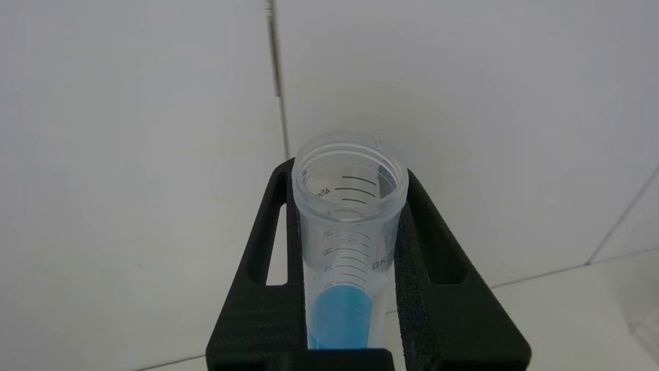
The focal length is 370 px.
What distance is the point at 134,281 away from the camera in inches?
12.46

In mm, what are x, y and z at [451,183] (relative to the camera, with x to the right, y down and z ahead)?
(111, -2, 339)

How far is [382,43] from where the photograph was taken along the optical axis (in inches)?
9.35

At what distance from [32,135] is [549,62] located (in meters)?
0.36

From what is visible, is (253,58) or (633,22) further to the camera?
(633,22)

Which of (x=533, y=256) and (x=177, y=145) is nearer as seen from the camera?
(x=177, y=145)

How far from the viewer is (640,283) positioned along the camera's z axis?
0.50 meters

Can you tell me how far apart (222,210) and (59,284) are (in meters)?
0.15

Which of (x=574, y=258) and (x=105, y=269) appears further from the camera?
(x=574, y=258)

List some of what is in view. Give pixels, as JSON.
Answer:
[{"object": "tube", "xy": [347, 249]}]

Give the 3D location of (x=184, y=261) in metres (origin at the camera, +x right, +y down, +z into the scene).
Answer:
(-0.127, 0.067, 0.317)

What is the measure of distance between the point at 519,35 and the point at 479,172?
12.4cm

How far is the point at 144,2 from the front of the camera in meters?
0.19

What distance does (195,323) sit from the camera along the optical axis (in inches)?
14.95

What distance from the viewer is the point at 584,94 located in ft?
1.00

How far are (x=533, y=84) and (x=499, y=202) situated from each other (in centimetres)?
13.0

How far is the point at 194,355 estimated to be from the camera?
421 millimetres

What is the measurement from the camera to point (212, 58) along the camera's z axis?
0.710 ft
